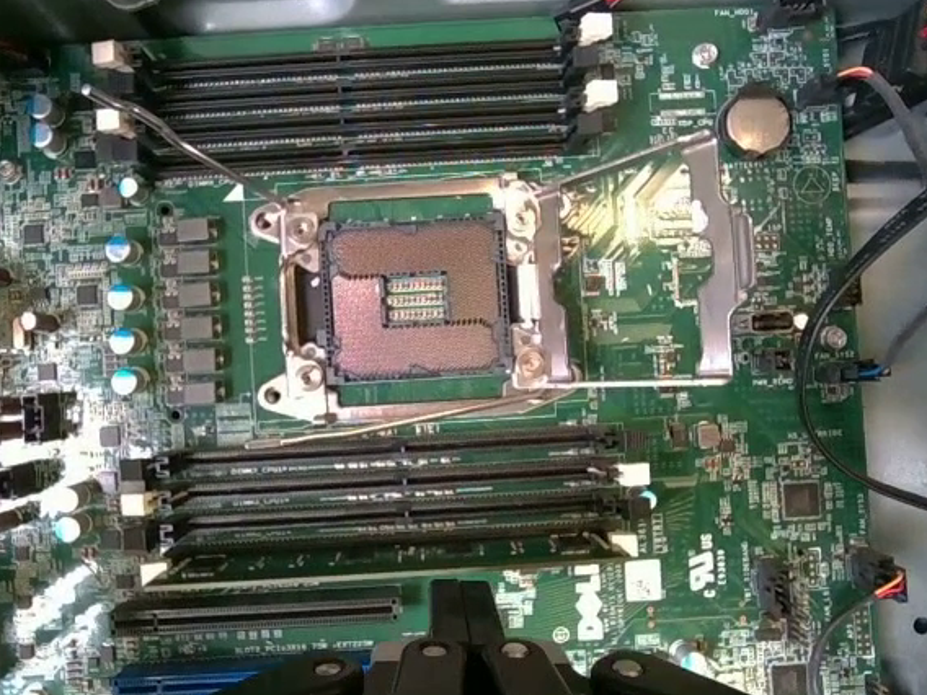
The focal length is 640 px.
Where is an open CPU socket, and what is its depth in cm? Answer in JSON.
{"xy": [415, 299], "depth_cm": 20.8}
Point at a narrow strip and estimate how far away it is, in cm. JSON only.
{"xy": [382, 553], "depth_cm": 19.4}
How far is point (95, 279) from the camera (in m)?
0.209
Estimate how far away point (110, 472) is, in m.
0.208
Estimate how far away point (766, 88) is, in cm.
20.7
